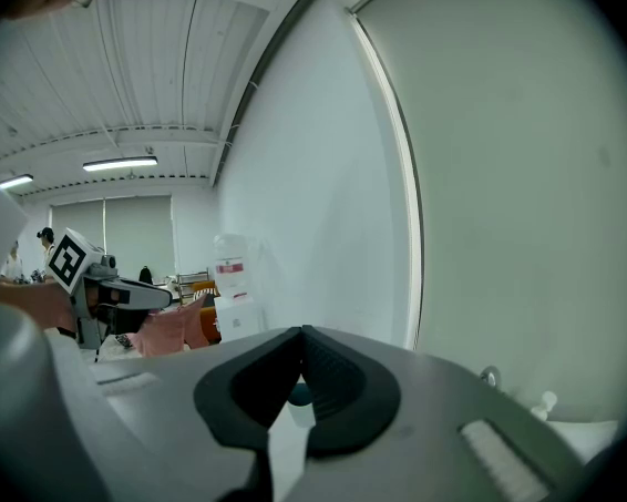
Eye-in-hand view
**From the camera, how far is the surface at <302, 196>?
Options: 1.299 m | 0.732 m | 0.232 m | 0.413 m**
0.732 m

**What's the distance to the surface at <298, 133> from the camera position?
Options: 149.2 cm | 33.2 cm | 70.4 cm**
70.4 cm

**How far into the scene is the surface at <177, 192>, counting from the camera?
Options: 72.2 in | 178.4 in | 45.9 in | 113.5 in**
113.5 in

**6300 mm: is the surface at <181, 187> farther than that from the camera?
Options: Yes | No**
No

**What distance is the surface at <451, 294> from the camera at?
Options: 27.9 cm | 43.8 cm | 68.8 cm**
43.8 cm

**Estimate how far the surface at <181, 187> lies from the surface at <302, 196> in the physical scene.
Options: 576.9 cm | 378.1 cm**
378.1 cm

